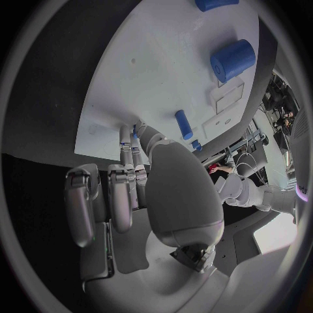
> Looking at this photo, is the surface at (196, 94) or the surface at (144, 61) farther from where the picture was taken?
The surface at (196, 94)
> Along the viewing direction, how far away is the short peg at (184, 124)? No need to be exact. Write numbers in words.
Twelve centimetres
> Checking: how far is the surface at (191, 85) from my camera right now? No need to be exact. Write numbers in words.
Ten centimetres
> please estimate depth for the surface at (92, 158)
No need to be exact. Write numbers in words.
Eighteen centimetres
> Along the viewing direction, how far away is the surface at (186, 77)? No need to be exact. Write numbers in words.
Nine centimetres
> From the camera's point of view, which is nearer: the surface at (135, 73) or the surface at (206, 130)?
The surface at (135, 73)
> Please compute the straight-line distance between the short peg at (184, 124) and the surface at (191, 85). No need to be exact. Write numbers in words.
Five centimetres
